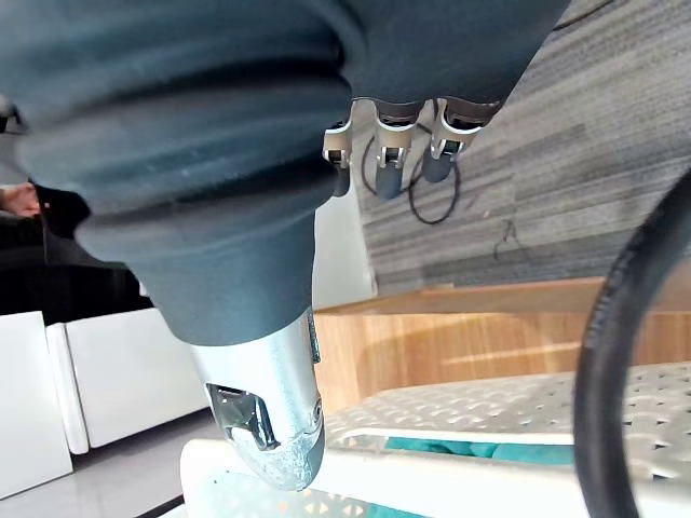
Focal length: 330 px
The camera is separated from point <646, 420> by 3.9 in.
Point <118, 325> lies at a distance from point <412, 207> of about 22.7 in.
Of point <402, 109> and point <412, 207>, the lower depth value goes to point <402, 109>.
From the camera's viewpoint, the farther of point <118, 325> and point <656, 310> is point <118, 325>.
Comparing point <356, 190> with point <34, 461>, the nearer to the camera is point <34, 461>.
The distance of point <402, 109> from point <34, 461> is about 20.3 in.
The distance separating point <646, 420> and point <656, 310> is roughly 2.1 in.
